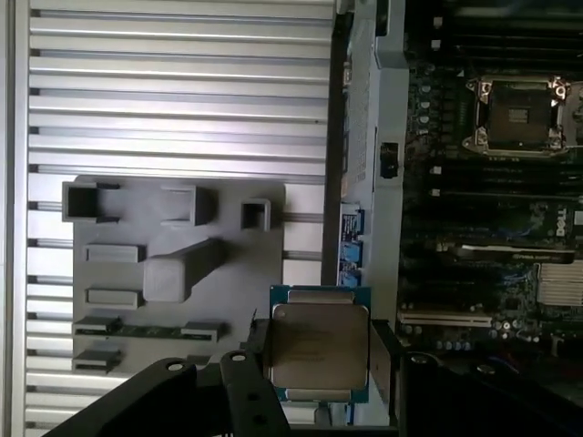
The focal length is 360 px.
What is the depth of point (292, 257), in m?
0.376
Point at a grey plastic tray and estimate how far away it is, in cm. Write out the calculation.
Pixel: (227, 209)
Edge pixels: (74, 274), (281, 274)
Apparent span = 281 - 74 = 207 px
Real span: about 21.7 cm
Distance from the camera = focal length * real span / apparent span = 360 * 21.7 / 207 = 37.7 cm
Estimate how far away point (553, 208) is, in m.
0.346
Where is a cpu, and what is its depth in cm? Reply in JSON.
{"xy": [318, 350], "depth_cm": 15.8}
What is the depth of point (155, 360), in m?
0.377
